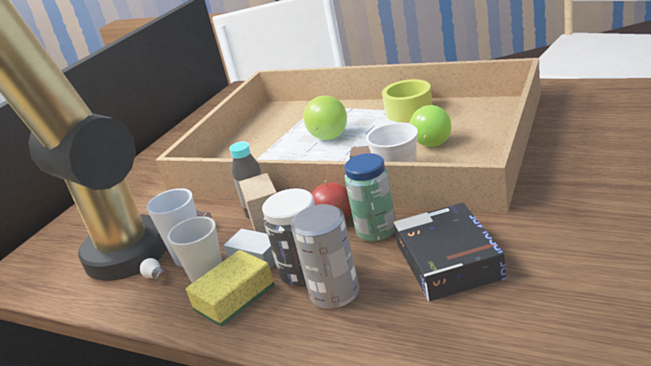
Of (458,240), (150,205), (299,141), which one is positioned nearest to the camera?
(458,240)

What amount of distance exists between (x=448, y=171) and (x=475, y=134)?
24.2 cm

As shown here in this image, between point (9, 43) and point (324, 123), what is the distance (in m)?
0.559

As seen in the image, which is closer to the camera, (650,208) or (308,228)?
(308,228)

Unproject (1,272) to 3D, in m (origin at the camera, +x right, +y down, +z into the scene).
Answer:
(-0.530, 0.147, 1.078)

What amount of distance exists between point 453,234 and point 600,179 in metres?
0.276

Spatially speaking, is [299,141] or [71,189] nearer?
[71,189]

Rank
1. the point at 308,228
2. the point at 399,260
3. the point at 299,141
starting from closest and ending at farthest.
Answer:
1. the point at 308,228
2. the point at 399,260
3. the point at 299,141

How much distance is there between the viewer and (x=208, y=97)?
5.320ft

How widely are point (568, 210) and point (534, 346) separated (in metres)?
0.269

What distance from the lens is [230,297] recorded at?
0.851 m

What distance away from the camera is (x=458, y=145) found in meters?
1.140

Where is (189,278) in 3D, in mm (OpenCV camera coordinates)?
(-191, 135, 929)

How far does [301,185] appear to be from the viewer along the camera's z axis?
106.4cm

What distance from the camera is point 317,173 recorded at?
104.0 centimetres

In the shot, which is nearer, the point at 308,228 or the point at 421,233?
the point at 308,228

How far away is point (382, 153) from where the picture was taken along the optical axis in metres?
1.033

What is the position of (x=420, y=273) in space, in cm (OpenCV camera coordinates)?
(11.8, 11.3, 82.1)

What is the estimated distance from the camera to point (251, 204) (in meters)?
0.968

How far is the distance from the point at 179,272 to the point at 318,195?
9.26 inches

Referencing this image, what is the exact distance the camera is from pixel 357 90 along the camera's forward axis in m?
1.387

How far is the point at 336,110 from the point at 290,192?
0.367 metres

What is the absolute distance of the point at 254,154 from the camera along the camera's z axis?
126.8 centimetres
